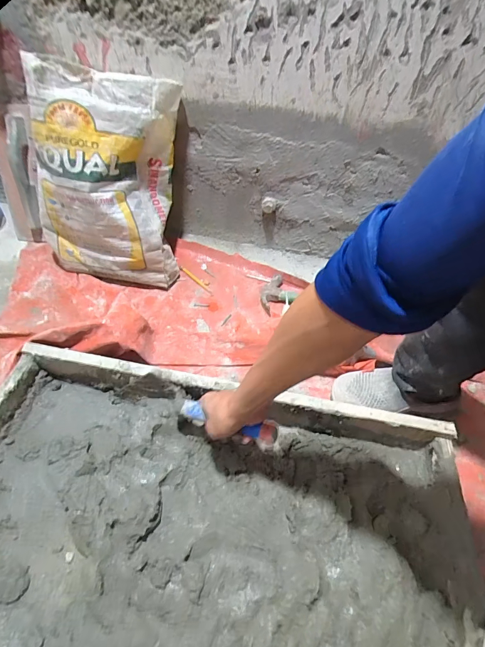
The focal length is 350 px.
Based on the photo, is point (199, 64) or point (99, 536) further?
point (199, 64)

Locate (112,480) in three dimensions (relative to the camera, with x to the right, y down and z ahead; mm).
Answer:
(-205, 248, 551)

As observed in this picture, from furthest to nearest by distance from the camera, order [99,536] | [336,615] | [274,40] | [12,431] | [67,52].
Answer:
1. [67,52]
2. [274,40]
3. [12,431]
4. [99,536]
5. [336,615]

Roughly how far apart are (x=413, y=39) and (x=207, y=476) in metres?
0.856

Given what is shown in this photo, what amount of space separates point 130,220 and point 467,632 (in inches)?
34.17

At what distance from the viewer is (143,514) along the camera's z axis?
1.656 feet

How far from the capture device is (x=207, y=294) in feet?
2.933

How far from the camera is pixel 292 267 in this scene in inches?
39.43

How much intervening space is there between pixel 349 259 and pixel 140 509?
0.462 m

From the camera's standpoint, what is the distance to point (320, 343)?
33.7cm

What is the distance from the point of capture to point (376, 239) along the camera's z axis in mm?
261

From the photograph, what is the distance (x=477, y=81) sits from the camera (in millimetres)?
669

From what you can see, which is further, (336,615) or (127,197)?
(127,197)

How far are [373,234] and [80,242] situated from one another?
2.429ft

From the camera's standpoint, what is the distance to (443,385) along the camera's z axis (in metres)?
0.582

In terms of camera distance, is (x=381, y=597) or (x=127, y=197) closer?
(x=381, y=597)

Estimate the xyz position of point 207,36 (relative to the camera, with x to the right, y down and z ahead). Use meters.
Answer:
(-0.070, -0.568, 0.690)

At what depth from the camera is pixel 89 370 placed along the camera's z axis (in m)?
0.630

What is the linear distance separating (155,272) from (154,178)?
214 mm

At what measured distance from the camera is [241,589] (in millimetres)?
455

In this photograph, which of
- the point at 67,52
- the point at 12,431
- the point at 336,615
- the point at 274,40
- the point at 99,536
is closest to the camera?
the point at 336,615

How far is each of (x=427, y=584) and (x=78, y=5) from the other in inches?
45.75

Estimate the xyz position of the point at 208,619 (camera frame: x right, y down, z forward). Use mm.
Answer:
(-42, 368, 434)
